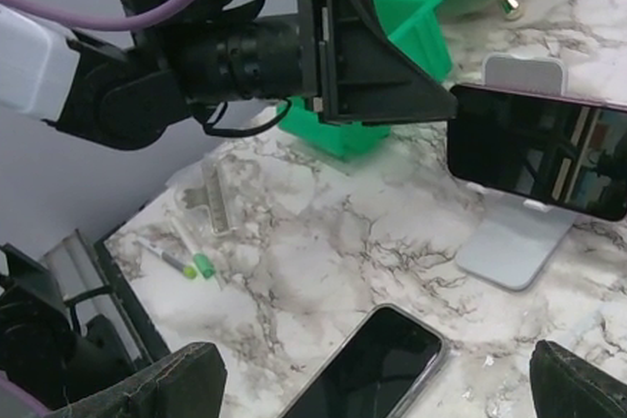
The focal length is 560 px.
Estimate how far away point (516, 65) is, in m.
0.37
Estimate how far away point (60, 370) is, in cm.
43.3
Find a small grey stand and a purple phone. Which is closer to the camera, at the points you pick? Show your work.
Small grey stand: at (520, 235), depth ≈ 42.8 cm
Purple phone: at (570, 153), depth ≈ 35.5 cm
Compare the depths: 35.5 < 42.8
Answer: purple phone
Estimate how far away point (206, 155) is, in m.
0.68
